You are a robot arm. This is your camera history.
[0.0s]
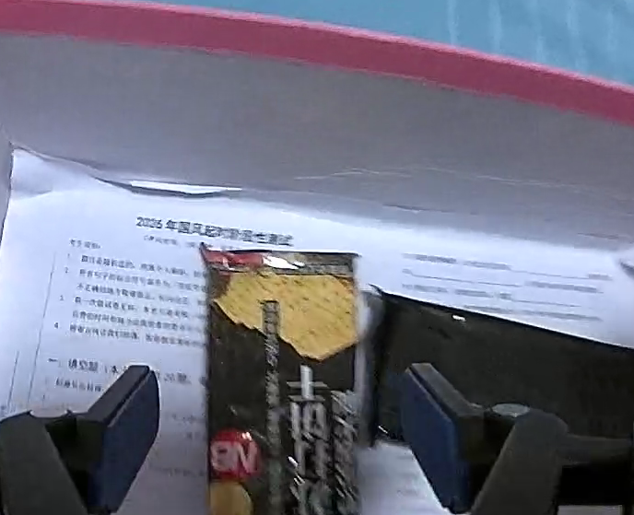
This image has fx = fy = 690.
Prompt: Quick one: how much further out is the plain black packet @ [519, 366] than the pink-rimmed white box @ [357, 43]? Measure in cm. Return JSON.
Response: {"answer_cm": 7.3}

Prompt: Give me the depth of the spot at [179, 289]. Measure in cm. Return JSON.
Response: {"answer_cm": 25.5}

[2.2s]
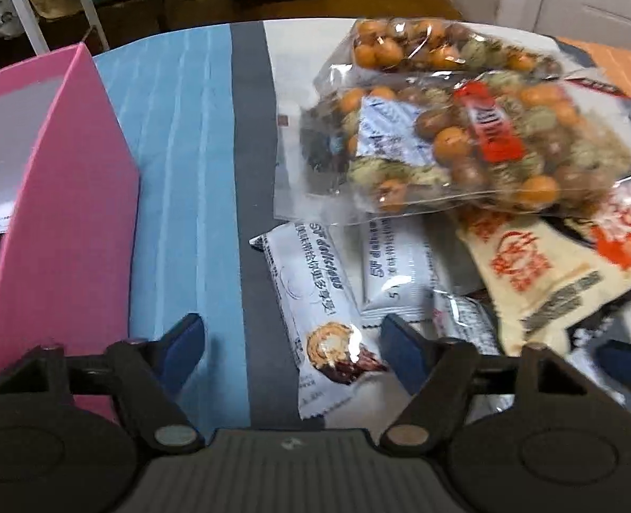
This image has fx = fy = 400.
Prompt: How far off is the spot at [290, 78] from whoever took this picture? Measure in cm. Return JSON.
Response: {"answer_cm": 29.4}

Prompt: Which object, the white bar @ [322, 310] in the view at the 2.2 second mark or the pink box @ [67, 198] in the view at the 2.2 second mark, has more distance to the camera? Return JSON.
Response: {"answer": "white bar"}

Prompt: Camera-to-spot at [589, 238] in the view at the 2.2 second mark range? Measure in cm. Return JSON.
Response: {"answer_cm": 15.6}

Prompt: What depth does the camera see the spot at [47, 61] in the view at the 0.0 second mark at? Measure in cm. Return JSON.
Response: {"answer_cm": 19.0}

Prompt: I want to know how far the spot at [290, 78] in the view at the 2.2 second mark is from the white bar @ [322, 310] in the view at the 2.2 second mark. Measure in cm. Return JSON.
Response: {"answer_cm": 20.5}

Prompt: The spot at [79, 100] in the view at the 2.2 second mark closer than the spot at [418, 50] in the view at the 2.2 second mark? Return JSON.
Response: {"answer": true}

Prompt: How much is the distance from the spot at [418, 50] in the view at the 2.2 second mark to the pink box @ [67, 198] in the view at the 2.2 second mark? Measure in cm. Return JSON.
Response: {"answer_cm": 19.4}

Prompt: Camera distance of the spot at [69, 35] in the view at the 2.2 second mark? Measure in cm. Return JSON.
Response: {"answer_cm": 110.7}

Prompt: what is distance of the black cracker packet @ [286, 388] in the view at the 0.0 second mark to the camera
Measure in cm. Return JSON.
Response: {"answer_cm": 23.5}

